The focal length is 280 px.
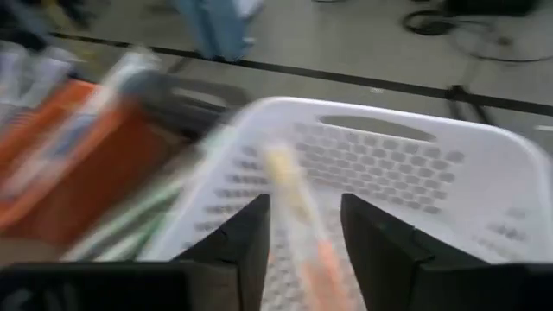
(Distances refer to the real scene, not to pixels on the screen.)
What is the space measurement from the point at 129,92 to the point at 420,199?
0.248 metres

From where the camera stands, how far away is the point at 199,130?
0.263 metres

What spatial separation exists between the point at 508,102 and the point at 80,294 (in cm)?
172.1

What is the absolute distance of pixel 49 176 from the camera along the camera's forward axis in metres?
0.260

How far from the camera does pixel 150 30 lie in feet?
7.930

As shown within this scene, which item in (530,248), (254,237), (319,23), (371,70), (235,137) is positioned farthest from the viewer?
(319,23)

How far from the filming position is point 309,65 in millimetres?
1770

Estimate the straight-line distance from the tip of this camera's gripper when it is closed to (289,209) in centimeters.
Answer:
5.6

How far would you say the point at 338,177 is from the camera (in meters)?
0.184

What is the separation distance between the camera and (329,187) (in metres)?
0.198

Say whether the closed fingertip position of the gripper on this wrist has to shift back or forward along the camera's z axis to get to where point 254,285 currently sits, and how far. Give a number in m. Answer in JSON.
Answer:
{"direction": "back", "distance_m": 0.036}

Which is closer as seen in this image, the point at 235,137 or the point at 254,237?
the point at 254,237

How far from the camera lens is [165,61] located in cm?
210.3

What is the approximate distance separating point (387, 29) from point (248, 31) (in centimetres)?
102.9

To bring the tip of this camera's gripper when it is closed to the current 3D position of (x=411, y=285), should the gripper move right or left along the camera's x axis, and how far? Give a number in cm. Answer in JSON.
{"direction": "right", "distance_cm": 1.8}

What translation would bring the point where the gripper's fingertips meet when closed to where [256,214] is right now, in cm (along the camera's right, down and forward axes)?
(-1.7, -0.1, -2.6)

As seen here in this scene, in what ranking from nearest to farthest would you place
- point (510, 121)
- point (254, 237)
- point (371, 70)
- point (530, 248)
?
1. point (254, 237)
2. point (530, 248)
3. point (510, 121)
4. point (371, 70)

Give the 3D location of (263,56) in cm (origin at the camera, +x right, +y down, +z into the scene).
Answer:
(-9.6, -69.0, 192.6)

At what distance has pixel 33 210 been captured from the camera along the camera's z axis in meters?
0.209

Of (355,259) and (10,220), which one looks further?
(10,220)

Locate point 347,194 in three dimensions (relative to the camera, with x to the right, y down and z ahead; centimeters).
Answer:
(2.6, 1.4, 10.4)

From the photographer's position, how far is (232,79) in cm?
181.3

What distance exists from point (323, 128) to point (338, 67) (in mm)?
1666

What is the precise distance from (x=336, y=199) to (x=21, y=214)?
0.230m

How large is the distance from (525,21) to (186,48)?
2.214 meters

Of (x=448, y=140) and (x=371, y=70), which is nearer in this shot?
(x=448, y=140)

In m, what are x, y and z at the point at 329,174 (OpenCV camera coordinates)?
(0.034, 0.012, 0.185)
